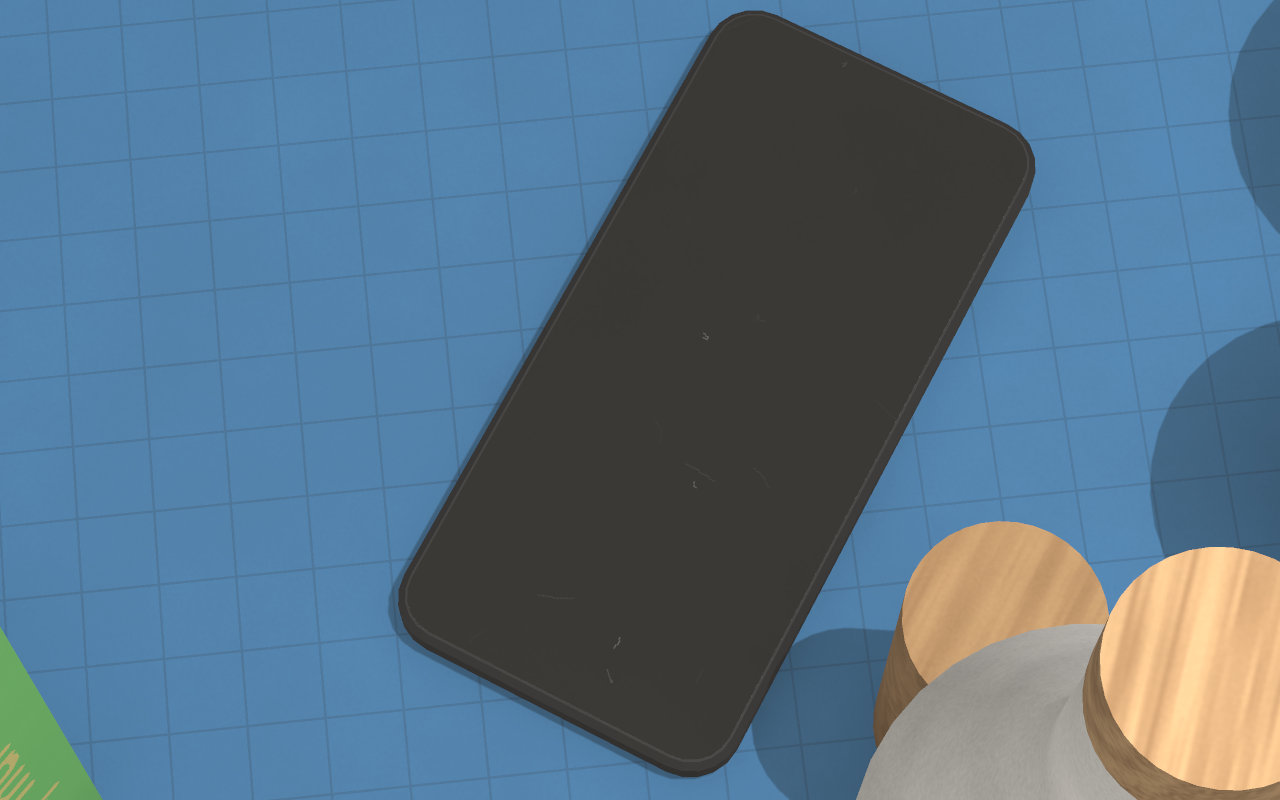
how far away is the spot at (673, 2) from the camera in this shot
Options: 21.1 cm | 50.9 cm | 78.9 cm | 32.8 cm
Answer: 78.9 cm
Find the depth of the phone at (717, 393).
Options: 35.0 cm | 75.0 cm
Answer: 75.0 cm
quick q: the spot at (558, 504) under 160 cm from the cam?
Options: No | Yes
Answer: Yes
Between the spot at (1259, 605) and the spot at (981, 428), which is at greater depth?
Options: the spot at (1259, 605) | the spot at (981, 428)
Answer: the spot at (981, 428)
